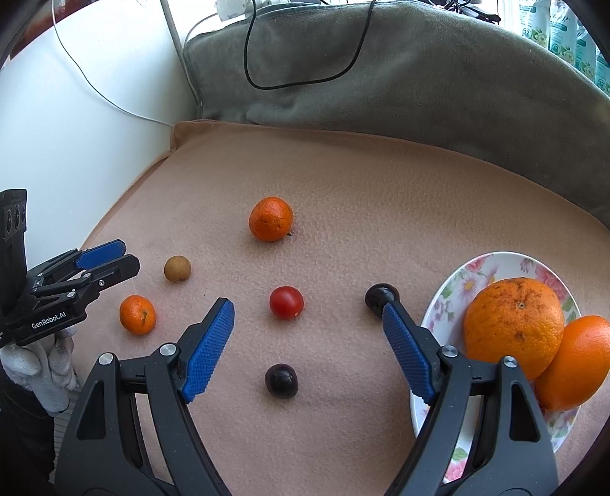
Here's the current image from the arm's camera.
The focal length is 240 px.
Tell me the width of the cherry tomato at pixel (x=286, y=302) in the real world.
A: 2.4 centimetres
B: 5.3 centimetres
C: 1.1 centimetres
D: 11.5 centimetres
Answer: A
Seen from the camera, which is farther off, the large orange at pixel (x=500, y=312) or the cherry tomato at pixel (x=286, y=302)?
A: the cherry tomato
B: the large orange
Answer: A
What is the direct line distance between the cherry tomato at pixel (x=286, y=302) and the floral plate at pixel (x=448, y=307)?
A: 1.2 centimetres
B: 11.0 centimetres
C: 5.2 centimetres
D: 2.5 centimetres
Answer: B
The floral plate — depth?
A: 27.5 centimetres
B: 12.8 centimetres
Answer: B
